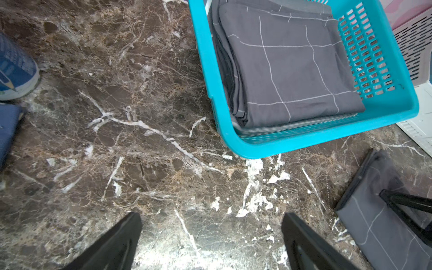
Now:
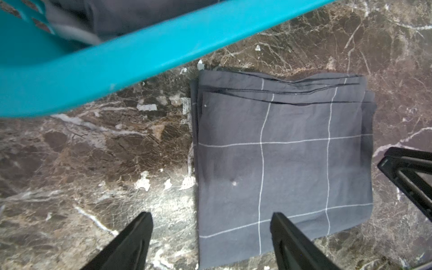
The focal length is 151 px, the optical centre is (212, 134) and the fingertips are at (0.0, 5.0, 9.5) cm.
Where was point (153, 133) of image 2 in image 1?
[227, 173]
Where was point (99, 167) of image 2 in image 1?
[194, 187]
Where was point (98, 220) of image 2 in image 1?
[184, 224]
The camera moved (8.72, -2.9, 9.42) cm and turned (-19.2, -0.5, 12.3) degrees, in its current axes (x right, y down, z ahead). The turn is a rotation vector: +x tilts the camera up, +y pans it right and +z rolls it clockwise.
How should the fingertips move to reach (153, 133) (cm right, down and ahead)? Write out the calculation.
Match in image 1: (227, 173)
Lens distortion: small
Without the rotation = (227, 173) rotated by (19.2, 0.5, -12.3) degrees = (230, 118)
Disparity in x = 230 - 153 = 77 px
Pixels from centre = 230 - 212 = 18 px
Depth = (focal length * move right - pixels from centre * move ahead) / disparity = (151 * 8.72 - 18 * 9.42) / 77 = (1316.72 - 169.56) / 77 = 1147.16 / 77 = 14.9 cm
Right of the camera = (x - centre x) * depth / focal length = (153 - 212) * 14.9 / 151 = -5.8 cm
Down from the camera = (y - centre y) * depth / focal length = (133 - 134) * 14.9 / 151 = -0.1 cm
From the fingertips = (right, down, depth) - fingertips = (-5.8, -0.1, 14.9) - (0.0, 5.0, 9.5) = (-5.8, -5.1, 5.4) cm
Would closing now pinch that exact spot? no
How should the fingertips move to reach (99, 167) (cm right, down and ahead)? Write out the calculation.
Match in image 1: (194, 187)
Lens distortion: small
Without the rotation = (194, 187) rotated by (19.2, 0.5, -12.3) degrees = (202, 137)
Disparity in x = 202 - 99 = 103 px
Pixels from centre = 202 - 212 = -10 px
Depth = (focal length * move right - pixels from centre * move ahead) / disparity = (151 * 8.72 - (-10) * 9.42) / 103 = (1316.72 - (-94.2)) / 103 = 1410.92 / 103 = 13.7 cm
Right of the camera = (x - centre x) * depth / focal length = (99 - 212) * 13.7 / 151 = -10.3 cm
Down from the camera = (y - centre y) * depth / focal length = (167 - 134) * 13.7 / 151 = 3.0 cm
From the fingertips = (right, down, depth) - fingertips = (-10.3, 3.0, 13.7) - (0.0, 5.0, 9.5) = (-10.3, -2.0, 4.2) cm
Would closing now pinch that exact spot? no
